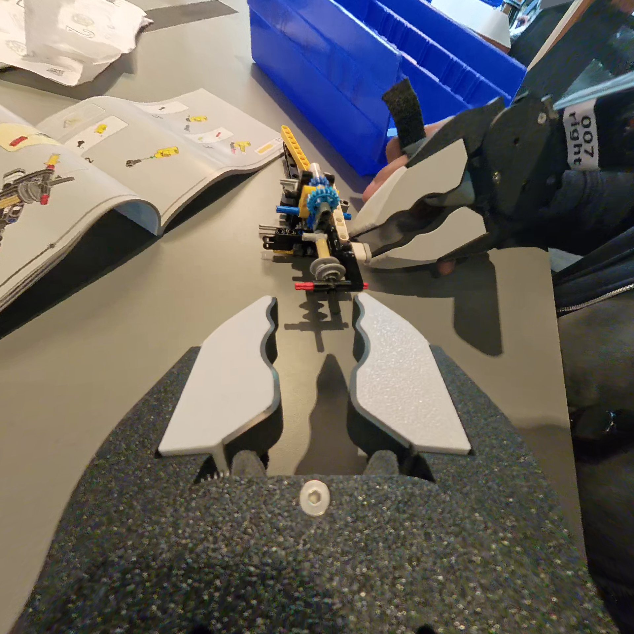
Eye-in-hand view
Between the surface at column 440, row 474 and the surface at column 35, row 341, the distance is 20 centimetres.
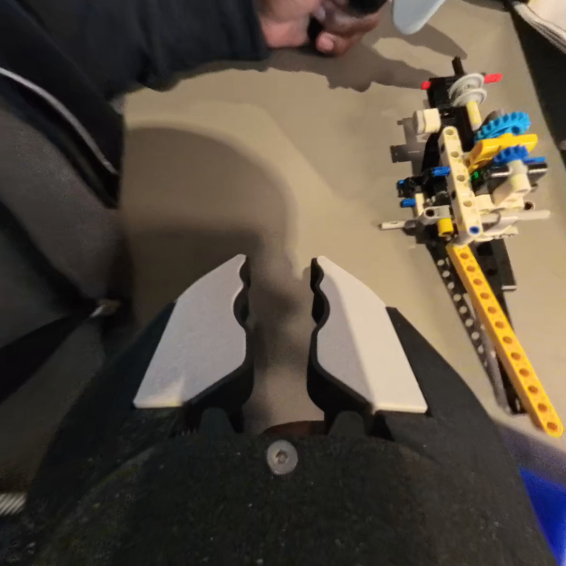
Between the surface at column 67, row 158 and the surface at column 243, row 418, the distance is 19 centimetres.
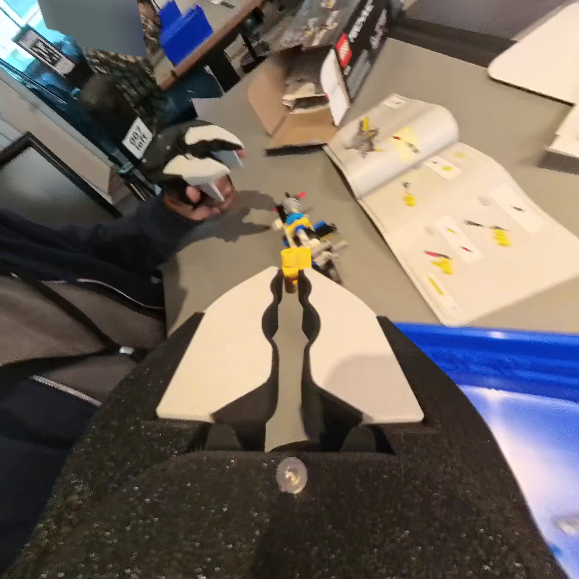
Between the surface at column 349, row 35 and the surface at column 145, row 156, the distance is 34 centimetres.
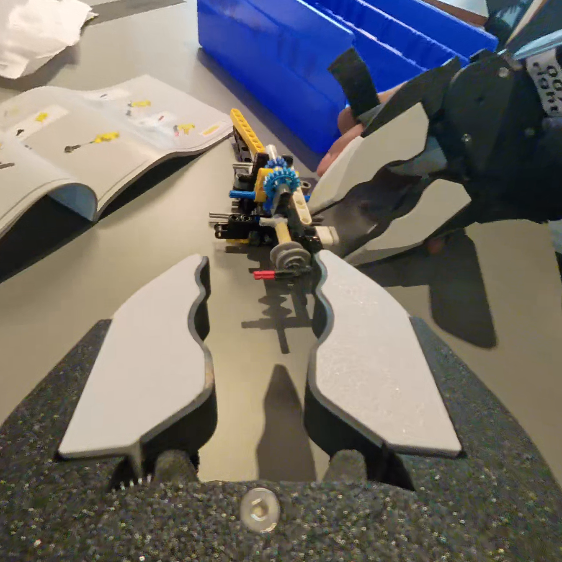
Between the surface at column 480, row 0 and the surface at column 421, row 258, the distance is 216 centimetres.
